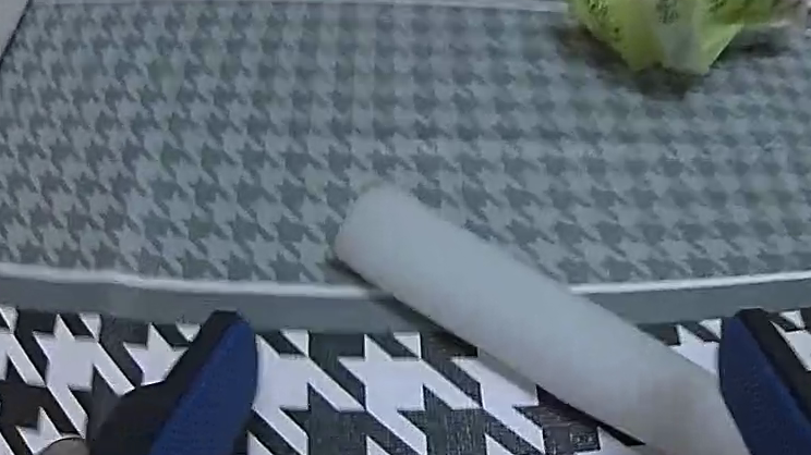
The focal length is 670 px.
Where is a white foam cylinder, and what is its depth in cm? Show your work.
Pixel: (471, 287)
Opposite edges: (534, 382), (583, 298)
Apparent size = sqrt((583 - 534)^2 + (382 - 298)^2) = 97 px
Actual size: about 2.1 cm
Depth = focal length * actual size / apparent size = 670 * 2.1 / 97 = 14.5 cm
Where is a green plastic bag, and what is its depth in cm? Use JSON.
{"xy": [672, 2], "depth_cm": 18.5}
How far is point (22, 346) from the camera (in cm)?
12.2
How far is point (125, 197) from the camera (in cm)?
15.2
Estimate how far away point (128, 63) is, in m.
0.181
